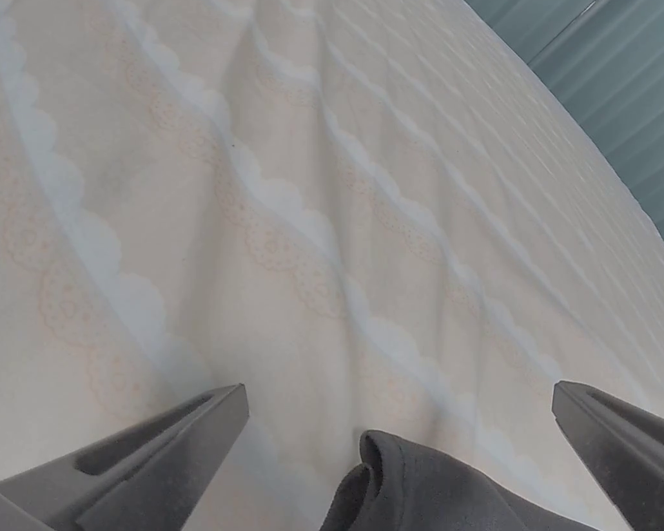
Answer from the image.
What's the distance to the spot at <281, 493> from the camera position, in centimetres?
10.2 centimetres
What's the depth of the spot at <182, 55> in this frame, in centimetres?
16.5 centimetres
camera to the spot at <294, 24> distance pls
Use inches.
9.1 inches
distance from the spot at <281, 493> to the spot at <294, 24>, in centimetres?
29.7 centimetres
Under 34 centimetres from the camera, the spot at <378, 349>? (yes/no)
Yes
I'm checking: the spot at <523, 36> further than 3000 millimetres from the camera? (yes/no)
No
